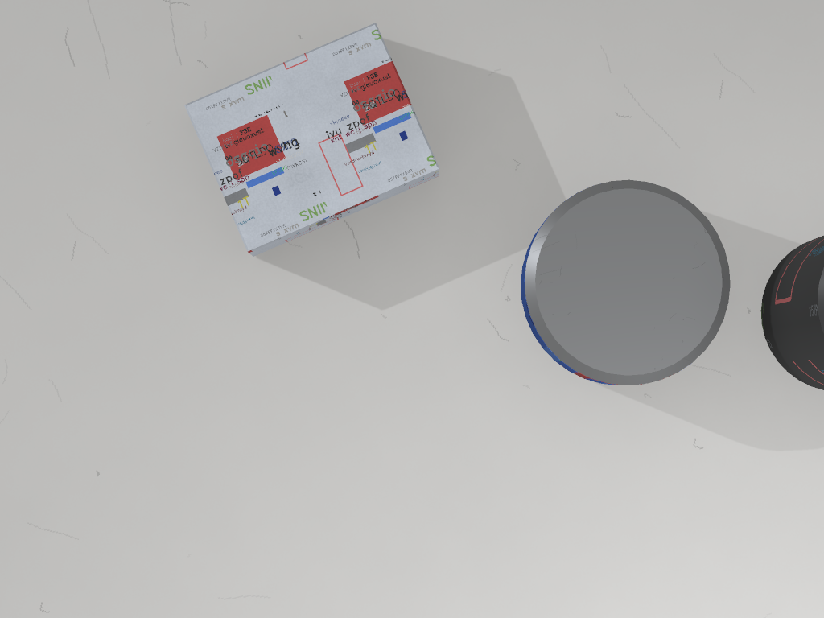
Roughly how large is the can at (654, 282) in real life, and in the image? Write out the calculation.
Physical size ≈ 8.6 cm
Edge pixels: (521, 282), (730, 282)
Size in pixels = 730 − 521 = 209 px
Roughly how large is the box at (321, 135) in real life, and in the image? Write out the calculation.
Physical size ≈ 8.6 cm
Edge pixels: (217, 181), (408, 98)
Size in pixels = √((408 − 217)² + (181 − 98)²) = 208 px
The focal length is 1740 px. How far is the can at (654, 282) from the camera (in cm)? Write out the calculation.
Depth = focal length × physical size ÷ size in pixels = 1740 × 8.6 ÷ 209 = 71.6 cm
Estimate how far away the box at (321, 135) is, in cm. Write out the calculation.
Depth = focal length × physical size ÷ size in pixels = 1740 × 8.6 ÷ 208 = 71.9 cm
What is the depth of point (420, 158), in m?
0.725
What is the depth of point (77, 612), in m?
0.746
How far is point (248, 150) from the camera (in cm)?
72.5
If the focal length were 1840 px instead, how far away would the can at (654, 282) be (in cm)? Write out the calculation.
Depth = focal length × physical size ÷ size in pixels = 1840 × 8.6 ÷ 209 = 75.7 cm
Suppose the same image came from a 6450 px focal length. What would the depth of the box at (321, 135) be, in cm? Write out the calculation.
Depth = focal length × physical size ÷ size in pixels = 6450 × 8.6 ÷ 208 = 266.7 cm
